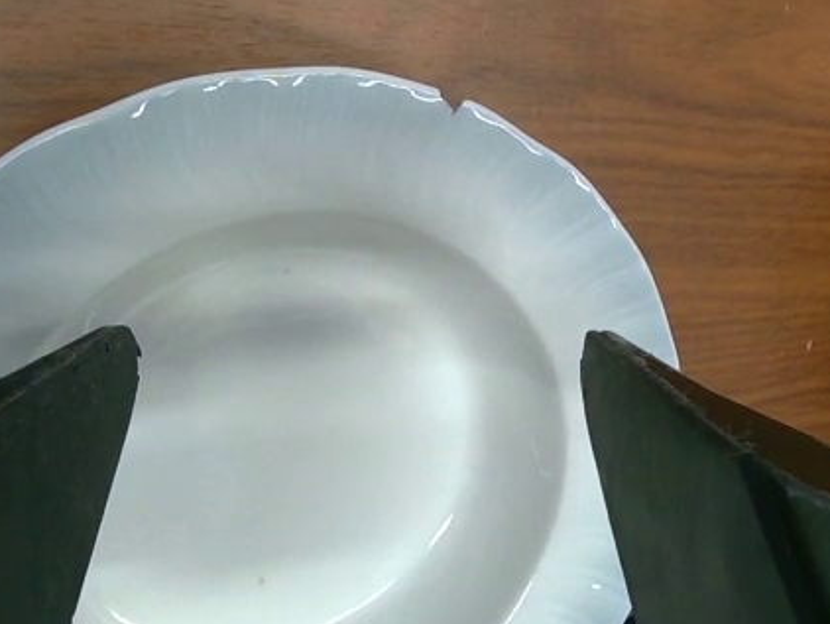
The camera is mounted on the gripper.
Would the larger white scalloped ceramic plate at [358, 278] remain out ahead of the end effector after it moves 2 cm forward?
Yes

